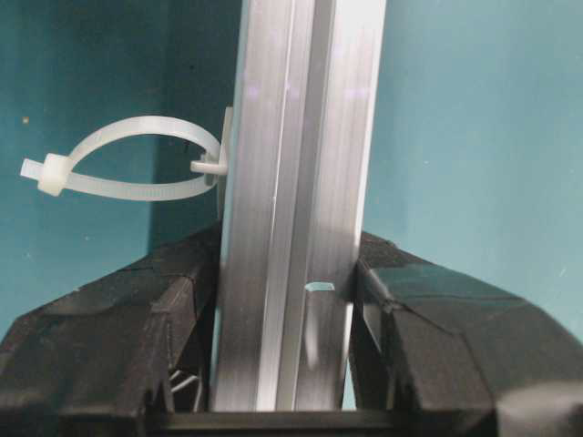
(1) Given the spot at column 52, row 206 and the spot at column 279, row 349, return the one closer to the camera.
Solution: The spot at column 279, row 349
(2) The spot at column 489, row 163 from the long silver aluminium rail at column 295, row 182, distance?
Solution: 9.5 cm
